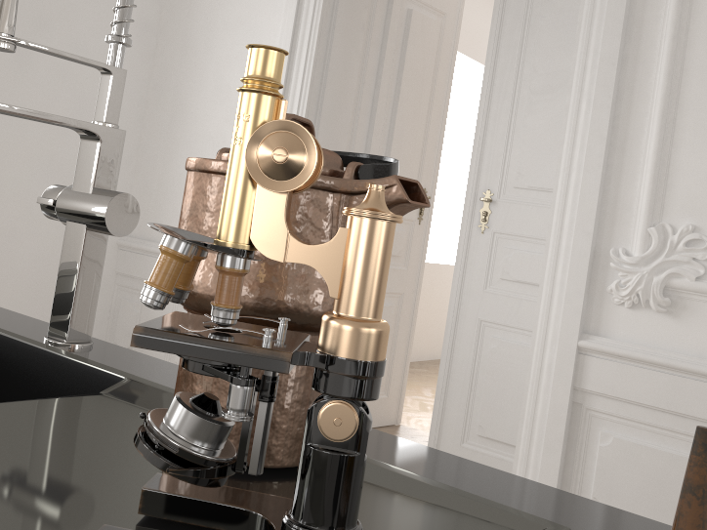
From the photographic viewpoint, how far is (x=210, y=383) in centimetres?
68

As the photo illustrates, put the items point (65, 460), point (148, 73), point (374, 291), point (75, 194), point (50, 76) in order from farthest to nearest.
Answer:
point (148, 73) > point (50, 76) > point (75, 194) > point (65, 460) > point (374, 291)

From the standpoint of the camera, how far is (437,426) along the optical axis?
4031 millimetres

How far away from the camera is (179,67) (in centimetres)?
429

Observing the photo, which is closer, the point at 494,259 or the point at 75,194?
the point at 75,194

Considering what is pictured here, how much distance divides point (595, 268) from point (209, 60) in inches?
85.0

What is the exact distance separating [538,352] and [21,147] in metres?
2.43

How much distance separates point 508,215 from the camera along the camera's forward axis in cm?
389

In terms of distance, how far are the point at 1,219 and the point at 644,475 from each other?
9.30 ft

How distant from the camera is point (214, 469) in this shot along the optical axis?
0.49 metres

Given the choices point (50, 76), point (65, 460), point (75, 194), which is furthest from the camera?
point (50, 76)

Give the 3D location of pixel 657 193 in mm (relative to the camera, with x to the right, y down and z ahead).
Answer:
(1037, -245, 2969)

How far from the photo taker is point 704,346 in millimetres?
2891

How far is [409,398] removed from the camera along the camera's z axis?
567cm

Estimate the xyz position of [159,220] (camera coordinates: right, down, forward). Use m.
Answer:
(-0.97, -0.23, 4.31)

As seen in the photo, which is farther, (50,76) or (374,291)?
(50,76)

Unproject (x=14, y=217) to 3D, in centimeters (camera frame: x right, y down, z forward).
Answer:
(-155, -22, 389)

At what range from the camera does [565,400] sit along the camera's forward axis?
309cm

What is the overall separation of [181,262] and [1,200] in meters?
3.67

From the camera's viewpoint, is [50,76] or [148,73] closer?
[50,76]

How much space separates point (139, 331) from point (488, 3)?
7402 mm

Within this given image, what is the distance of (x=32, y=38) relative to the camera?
3791 mm

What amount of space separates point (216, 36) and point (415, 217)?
1447mm
